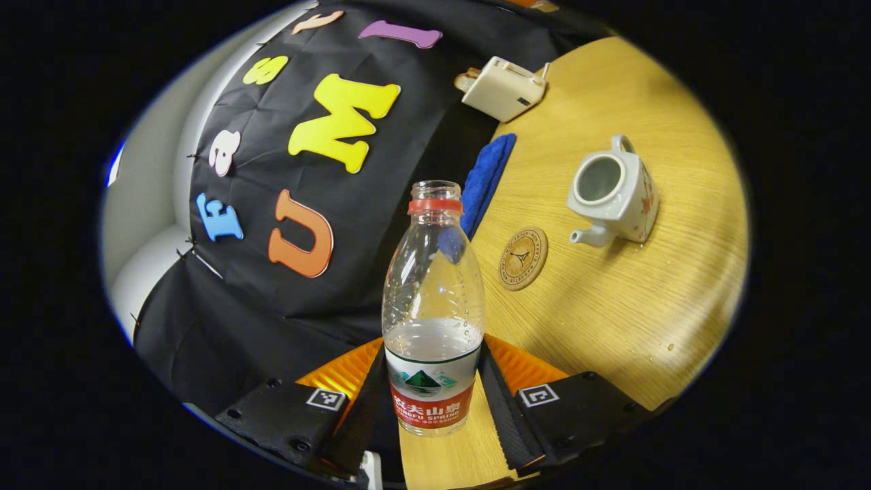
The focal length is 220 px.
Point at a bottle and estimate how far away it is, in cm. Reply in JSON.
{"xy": [433, 284], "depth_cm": 9.5}
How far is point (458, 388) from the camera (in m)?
0.092
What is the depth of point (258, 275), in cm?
65.1
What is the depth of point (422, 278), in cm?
9.5
